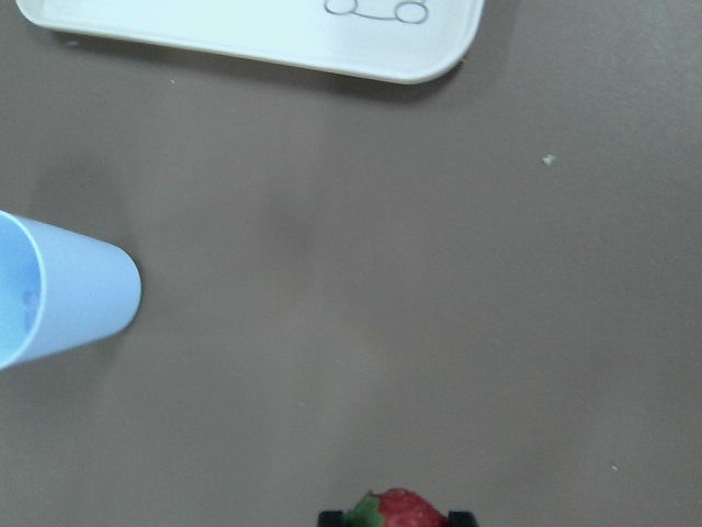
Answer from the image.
Input: Work out how far the cup at <65, 292> is from the camera's viewpoint. Use inches. Leave out the unit.
Output: 9.5
Input: The strawberry at <396, 512> — depth? Use inches. Leave out the unit.
Output: 5.8
Input: Work out how far point <33, 79> is from the camera's viewpoint. Use inches. Leave out the unit.
Output: 13.5
Input: In terms of distance to the camera, which is greater: point <488, 502> or point <194, 62>?
Output: point <194, 62>
Input: Find the depth of point <669, 416>. Use inches. Leave out the unit.
Output: 9.4
